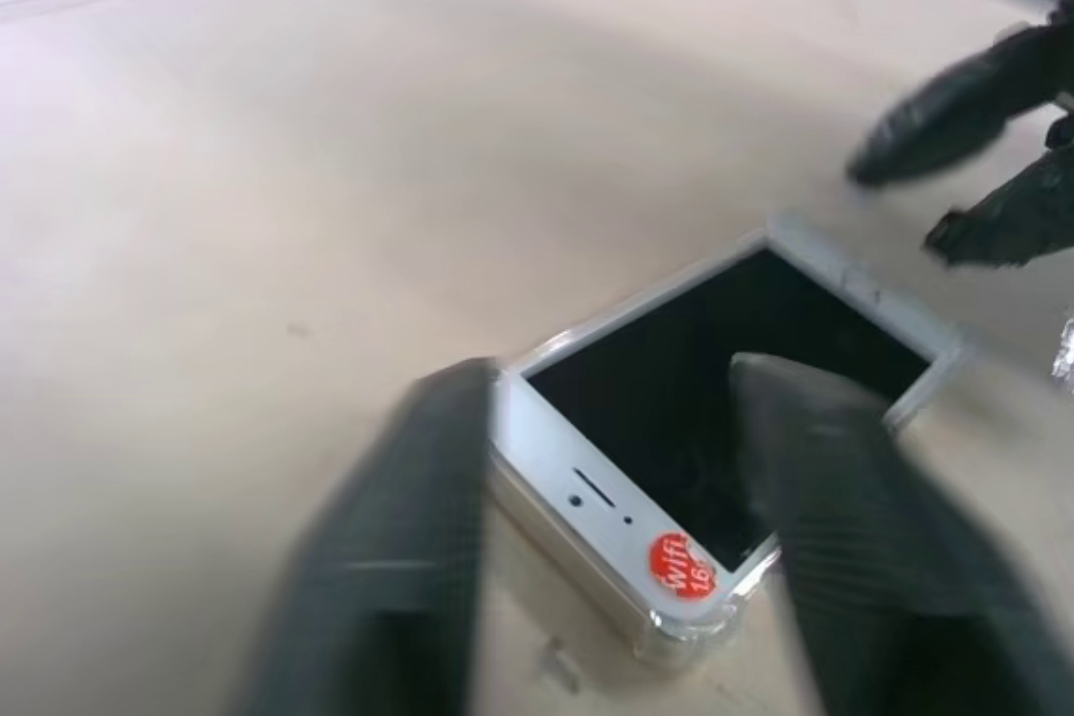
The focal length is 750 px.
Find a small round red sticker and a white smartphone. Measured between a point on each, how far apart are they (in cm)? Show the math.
Small round red sticker: pixel (688, 575), depth ≈ 11.6 cm
White smartphone: pixel (583, 451), depth ≈ 12.8 cm
Difference across the image ≈ 2.4 cm
Depth difference = 12.8 - 11.6 = 1.2 cm
Distance = √(difference across the image² + depth difference²) = √(2.4² + 1.2²) = 2.7 cm
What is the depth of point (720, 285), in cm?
17.5
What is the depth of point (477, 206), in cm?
17.4
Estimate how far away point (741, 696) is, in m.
0.106
